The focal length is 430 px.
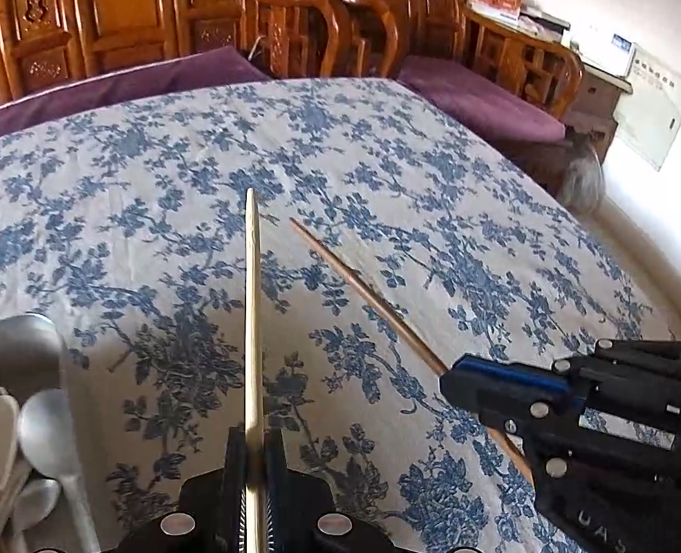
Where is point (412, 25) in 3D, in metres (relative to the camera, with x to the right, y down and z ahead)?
(0.286, -0.864, 1.277)

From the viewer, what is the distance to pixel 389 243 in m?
0.35

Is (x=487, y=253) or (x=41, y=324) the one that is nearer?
(x=41, y=324)

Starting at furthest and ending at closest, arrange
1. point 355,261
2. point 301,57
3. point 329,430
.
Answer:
1. point 301,57
2. point 355,261
3. point 329,430

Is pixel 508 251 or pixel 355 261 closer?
pixel 355 261

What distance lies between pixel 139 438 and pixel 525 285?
0.32 m

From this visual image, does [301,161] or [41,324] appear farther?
[301,161]

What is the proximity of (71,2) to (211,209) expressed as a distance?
991 mm

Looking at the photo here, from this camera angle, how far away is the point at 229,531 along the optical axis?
0.07 meters

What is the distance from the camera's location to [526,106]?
1079mm

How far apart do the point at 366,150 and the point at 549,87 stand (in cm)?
104.3

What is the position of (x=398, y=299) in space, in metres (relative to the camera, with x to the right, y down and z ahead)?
(0.042, 0.016, 0.305)

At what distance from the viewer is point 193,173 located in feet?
1.26

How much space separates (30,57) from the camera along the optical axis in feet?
2.62

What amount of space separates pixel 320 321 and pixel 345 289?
3.6cm

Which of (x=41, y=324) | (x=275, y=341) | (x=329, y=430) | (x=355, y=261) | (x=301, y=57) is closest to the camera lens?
(x=41, y=324)

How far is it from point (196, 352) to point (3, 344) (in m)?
0.12

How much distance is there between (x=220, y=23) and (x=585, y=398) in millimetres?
1239

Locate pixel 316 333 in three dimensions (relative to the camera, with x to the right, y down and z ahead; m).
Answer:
(-0.015, 0.036, 0.270)

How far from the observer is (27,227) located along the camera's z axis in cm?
30.1

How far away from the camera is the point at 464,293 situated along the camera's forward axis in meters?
0.32

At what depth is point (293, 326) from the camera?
0.890ft

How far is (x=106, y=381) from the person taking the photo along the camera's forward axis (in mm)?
216
